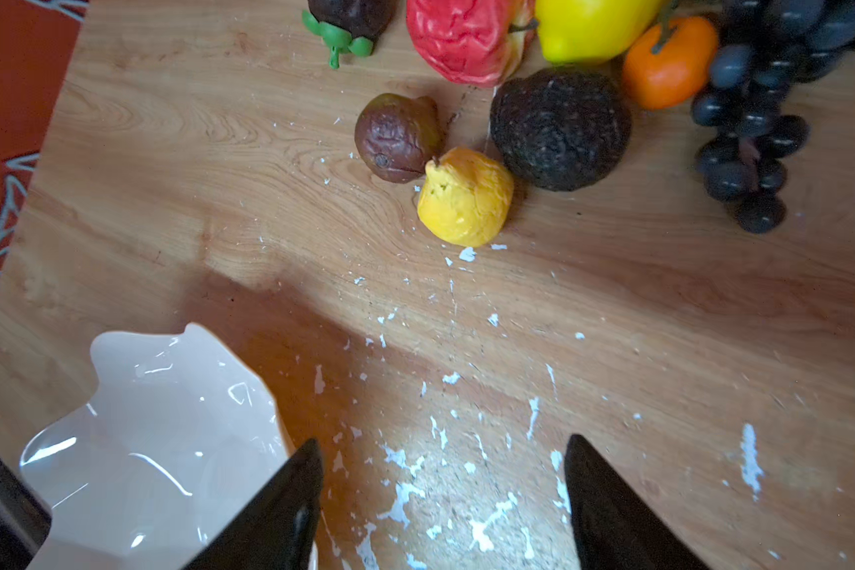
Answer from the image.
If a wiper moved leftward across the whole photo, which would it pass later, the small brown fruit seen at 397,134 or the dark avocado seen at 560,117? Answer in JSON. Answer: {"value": "the small brown fruit"}
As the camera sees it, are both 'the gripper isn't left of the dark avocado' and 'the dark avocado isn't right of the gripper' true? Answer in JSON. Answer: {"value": "no"}
